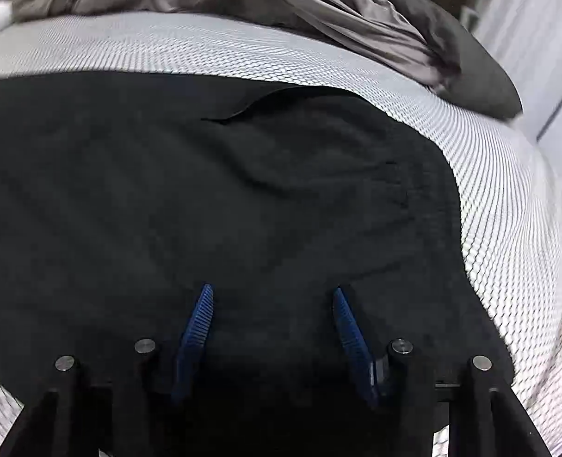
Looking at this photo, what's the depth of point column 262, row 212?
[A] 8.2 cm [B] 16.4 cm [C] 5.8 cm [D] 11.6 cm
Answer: B
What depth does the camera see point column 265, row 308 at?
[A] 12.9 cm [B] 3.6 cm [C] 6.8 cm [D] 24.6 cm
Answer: A
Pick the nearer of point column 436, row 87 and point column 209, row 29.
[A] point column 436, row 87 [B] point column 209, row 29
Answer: B
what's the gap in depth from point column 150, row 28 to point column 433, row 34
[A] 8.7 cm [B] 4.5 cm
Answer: A
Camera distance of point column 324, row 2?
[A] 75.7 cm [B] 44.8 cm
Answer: B
